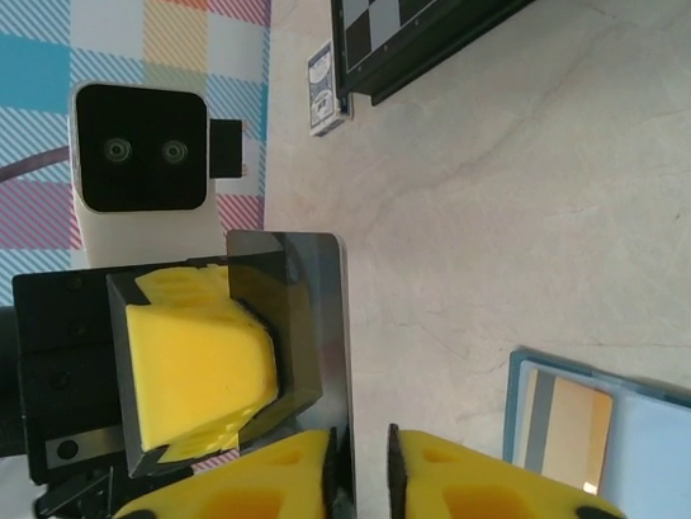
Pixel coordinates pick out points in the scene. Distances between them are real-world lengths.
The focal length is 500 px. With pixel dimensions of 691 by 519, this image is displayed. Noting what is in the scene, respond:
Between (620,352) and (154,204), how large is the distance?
0.254m

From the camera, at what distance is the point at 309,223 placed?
23.87 inches

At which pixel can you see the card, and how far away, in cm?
(578,427), 28.8 cm

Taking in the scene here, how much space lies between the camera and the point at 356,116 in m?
0.516

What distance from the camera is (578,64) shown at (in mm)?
298

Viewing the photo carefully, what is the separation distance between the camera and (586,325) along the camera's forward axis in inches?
11.53

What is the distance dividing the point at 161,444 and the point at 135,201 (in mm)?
92

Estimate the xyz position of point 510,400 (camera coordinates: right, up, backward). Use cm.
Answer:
(11.3, -9.6, -33.6)

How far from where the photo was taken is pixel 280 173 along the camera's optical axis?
684 millimetres

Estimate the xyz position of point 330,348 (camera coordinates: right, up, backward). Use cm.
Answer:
(-0.3, -1.6, -9.0)

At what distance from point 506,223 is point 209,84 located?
55.6 centimetres

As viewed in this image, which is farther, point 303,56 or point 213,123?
point 303,56

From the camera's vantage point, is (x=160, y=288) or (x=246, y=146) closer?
(x=160, y=288)

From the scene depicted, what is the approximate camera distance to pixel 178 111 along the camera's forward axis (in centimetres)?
17.2

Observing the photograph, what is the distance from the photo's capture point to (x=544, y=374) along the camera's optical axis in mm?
312

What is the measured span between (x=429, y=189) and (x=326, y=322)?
342 millimetres

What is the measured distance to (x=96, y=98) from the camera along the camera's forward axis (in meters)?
0.159
